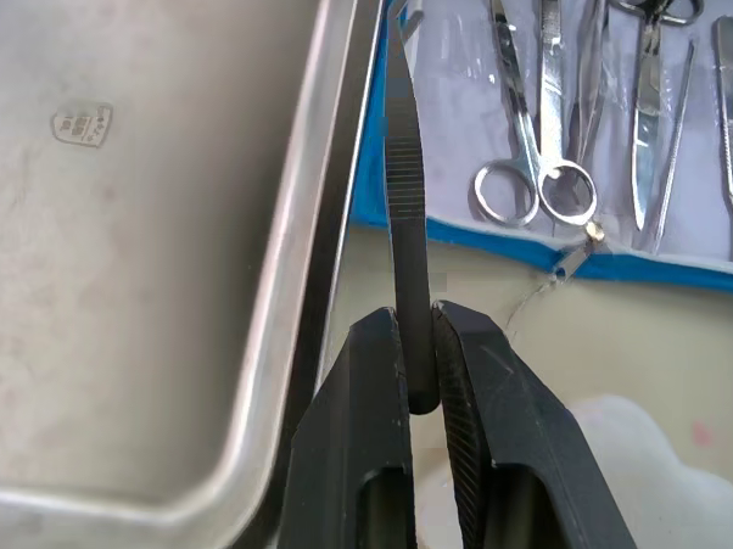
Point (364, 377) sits 0.073 m from the camera.
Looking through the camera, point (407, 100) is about 0.118 m away.
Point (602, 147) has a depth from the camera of 0.192 m.
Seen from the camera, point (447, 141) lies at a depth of 0.193 m.
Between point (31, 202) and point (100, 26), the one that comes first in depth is point (31, 202).
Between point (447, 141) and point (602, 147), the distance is 0.063 m.
